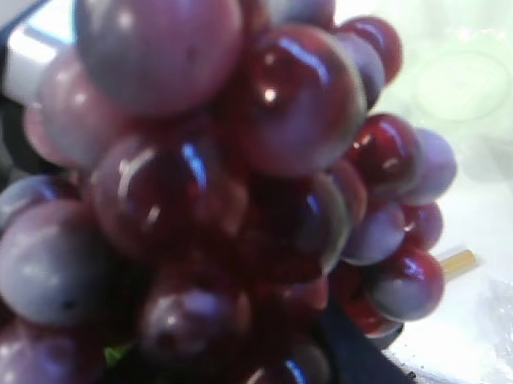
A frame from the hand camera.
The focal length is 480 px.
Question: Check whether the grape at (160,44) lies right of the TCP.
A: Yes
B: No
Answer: B

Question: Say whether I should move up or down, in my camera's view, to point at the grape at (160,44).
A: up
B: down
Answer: A

